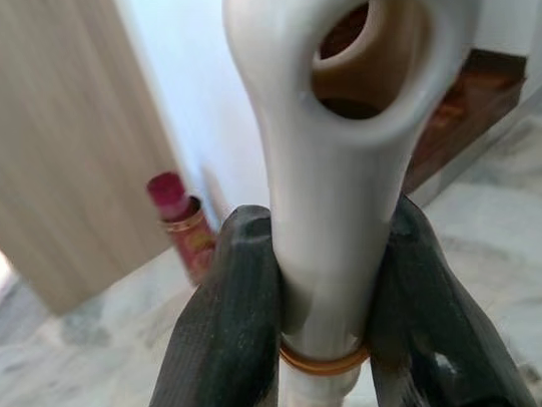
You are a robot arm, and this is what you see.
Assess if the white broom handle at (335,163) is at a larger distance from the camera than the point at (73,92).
No.
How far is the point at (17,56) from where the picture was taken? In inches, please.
Somewhere near 32.5 inches.
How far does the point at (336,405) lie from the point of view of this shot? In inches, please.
Somewhere near 4.4 inches.
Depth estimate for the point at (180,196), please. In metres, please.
Approximately 0.927 metres.
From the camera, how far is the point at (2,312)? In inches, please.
It's 45.6 inches away.
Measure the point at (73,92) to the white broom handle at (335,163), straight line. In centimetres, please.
Somewhere around 96.6 centimetres.
